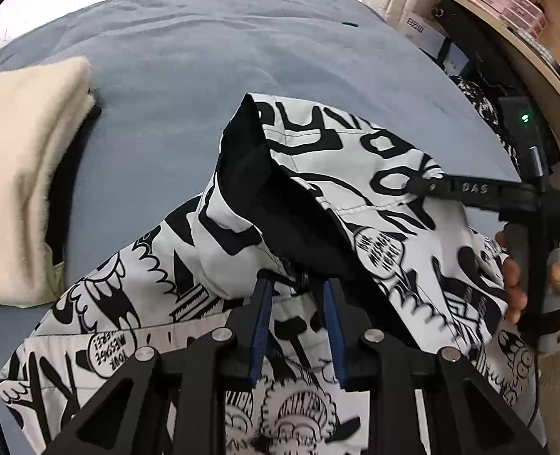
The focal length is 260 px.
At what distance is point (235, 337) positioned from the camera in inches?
3.16

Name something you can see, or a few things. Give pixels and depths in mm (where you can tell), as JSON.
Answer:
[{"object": "blue-grey bed", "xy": [195, 49], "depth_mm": 330}, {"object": "folded cream fleece", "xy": [8, 191]}]

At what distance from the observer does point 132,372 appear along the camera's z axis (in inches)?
2.42

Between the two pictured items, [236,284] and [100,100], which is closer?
[236,284]

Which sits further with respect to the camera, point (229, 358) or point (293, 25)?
point (293, 25)

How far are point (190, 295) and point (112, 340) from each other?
8.1 centimetres

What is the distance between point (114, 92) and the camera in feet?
0.89

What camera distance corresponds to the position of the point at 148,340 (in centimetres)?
17.6

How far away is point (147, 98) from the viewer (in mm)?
275

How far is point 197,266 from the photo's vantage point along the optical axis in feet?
0.64

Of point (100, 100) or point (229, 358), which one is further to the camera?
point (100, 100)

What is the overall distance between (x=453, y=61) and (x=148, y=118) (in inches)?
42.01

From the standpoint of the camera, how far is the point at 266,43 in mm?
370

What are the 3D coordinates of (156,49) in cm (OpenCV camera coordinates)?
(-21.0, -29.2, 31.9)

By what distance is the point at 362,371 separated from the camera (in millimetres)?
68

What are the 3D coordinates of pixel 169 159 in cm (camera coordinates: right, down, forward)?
(-11.6, -7.1, 24.8)

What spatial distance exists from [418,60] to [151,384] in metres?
0.75

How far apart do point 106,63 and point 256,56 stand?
26.0 cm
